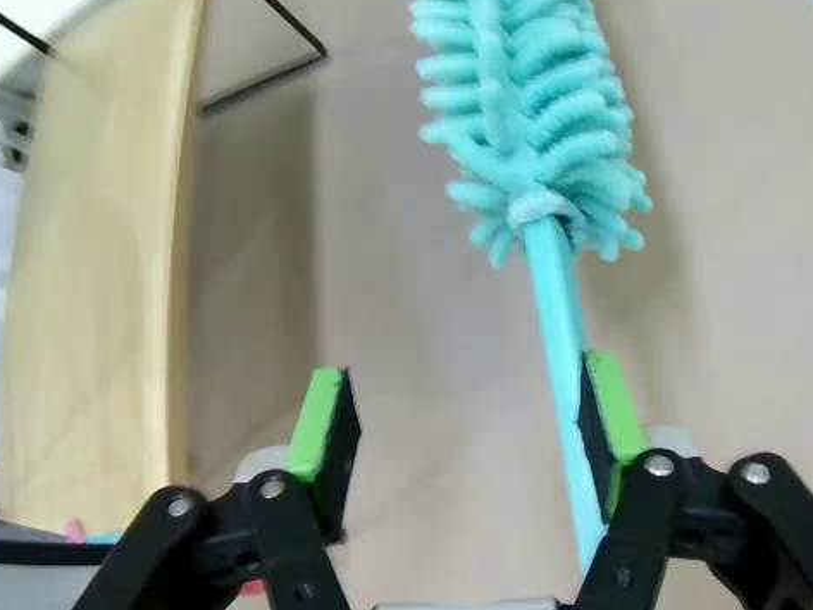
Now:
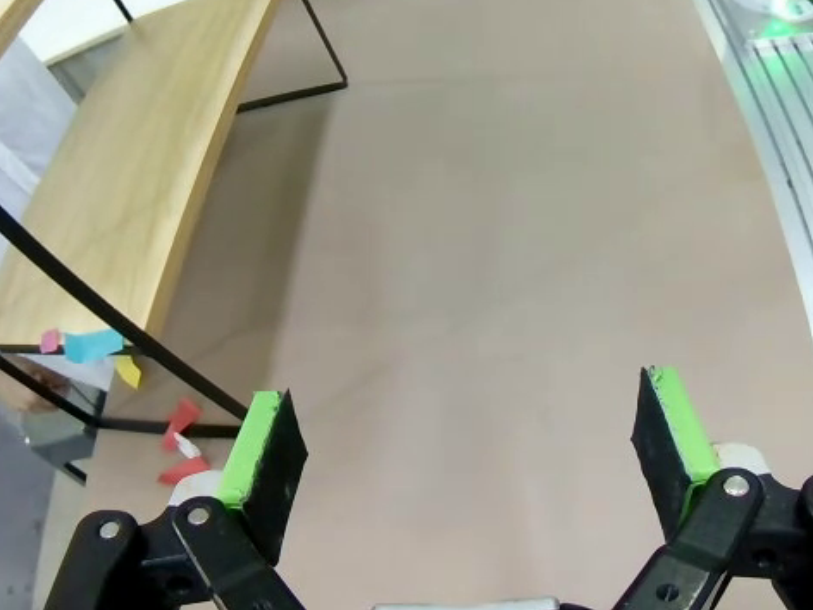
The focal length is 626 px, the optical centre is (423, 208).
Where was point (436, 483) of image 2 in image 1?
[537, 576]
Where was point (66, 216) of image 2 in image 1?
[40, 359]
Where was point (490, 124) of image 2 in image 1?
hidden
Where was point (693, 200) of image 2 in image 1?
[795, 179]
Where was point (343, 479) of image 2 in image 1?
[433, 577]
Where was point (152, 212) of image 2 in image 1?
[130, 365]
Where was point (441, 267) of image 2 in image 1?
[497, 307]
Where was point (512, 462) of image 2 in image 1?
hidden
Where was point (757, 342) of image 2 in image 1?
out of view
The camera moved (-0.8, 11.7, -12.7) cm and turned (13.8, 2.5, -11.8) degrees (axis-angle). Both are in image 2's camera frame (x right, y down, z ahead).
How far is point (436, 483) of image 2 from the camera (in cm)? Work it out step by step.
Match in image 1: (537, 576)
Lens distortion: too large to triangulate
Depth by eye ≈ 39.4 cm
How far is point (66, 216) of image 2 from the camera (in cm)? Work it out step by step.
Match in image 1: (40, 359)
Lens distortion: too large to triangulate
Depth by eye ≈ 43.7 cm
